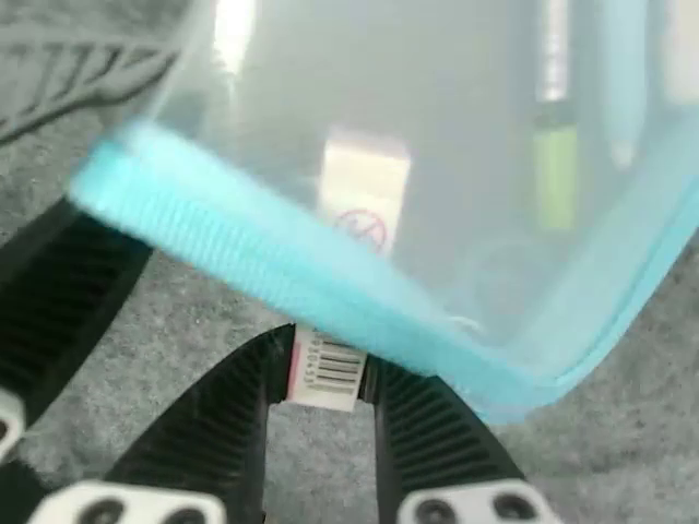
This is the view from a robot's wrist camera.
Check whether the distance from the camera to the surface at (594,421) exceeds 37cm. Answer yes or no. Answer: no
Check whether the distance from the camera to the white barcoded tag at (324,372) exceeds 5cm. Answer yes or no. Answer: yes
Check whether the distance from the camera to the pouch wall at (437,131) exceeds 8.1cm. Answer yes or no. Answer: yes
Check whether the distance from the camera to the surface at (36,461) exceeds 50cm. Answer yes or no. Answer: no
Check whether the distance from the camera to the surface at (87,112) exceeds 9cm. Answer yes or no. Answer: yes
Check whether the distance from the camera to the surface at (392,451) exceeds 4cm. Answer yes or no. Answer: yes
